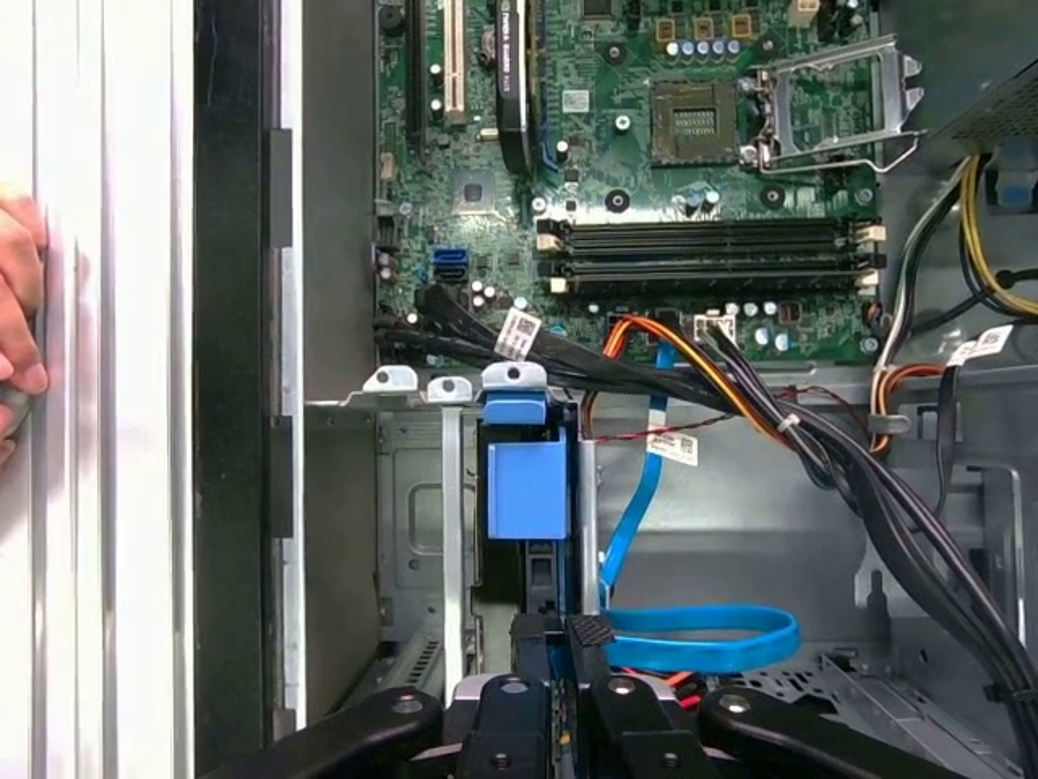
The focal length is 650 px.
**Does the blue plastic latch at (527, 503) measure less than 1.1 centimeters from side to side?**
No

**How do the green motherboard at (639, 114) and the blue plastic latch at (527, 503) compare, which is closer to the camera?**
Between the green motherboard at (639, 114) and the blue plastic latch at (527, 503), the one more in the foreground is the blue plastic latch.

